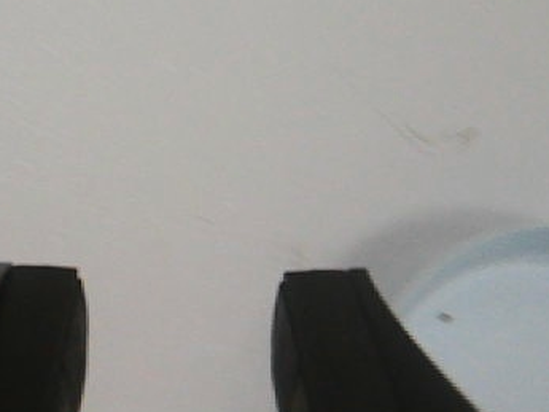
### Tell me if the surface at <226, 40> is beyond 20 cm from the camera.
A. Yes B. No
A.

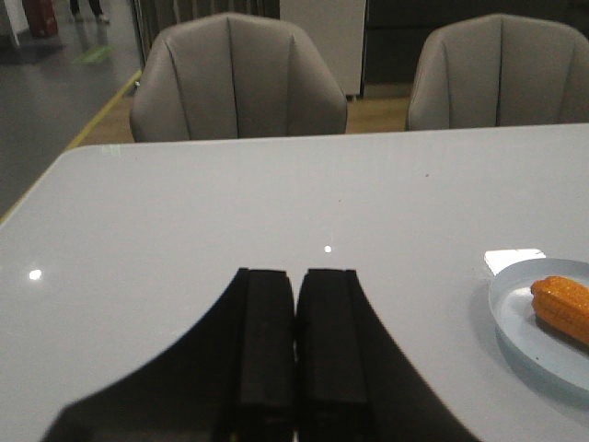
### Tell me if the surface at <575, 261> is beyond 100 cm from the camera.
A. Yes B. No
B.

